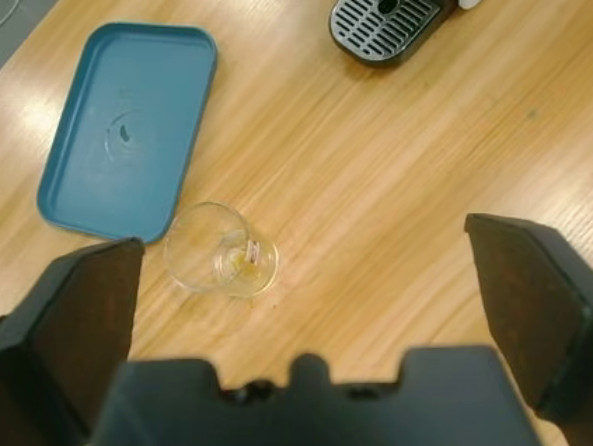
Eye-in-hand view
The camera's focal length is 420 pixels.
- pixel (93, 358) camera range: 8.9 cm
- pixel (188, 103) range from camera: 45.7 cm
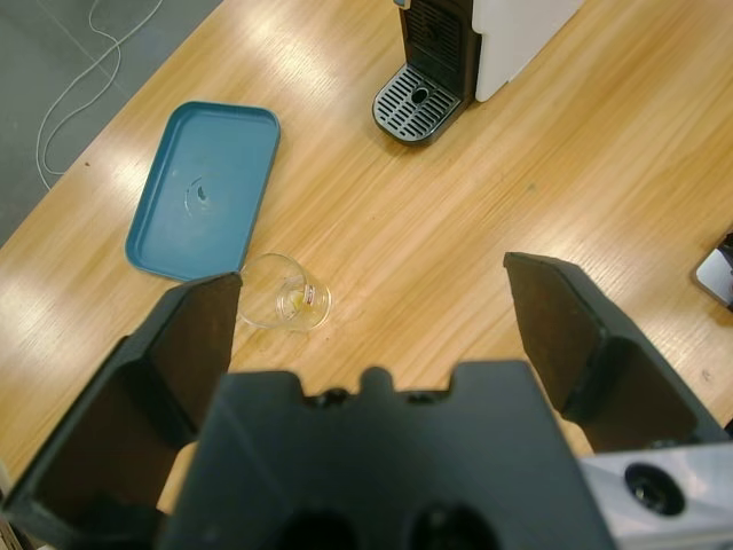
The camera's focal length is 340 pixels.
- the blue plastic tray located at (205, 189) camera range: 44.4 cm
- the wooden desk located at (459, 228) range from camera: 37.3 cm
